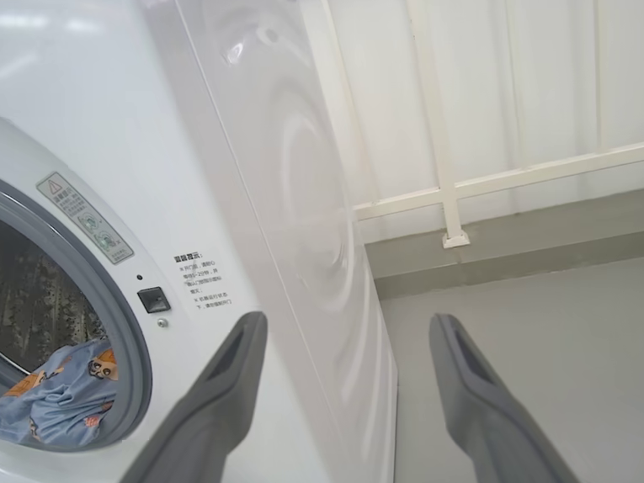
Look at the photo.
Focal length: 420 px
1. Has the white railing at (557, 165) got more than 450 millimeters of space between it and the camera?
yes
2. Say the depth of the spot at (348, 480). [mm]
roughly 411 millimeters
3. Estimate the extra distance from the camera to the spot at (319, 356) compared with the spot at (190, 293). [mm]
roughly 93 millimeters
4. depth from camera for the spot at (544, 284)
[mm]
roughly 1022 millimeters
5. How far does the camera sit from the spot at (393, 169)? [mm]
roughly 1272 millimeters
6. Estimate the real-world distance between the white railing at (557, 165) and the spot at (319, 356). [mm]
roughly 990 millimeters
7. How far back from the lens is the spot at (330, 364)? [mm]
roughly 437 millimeters
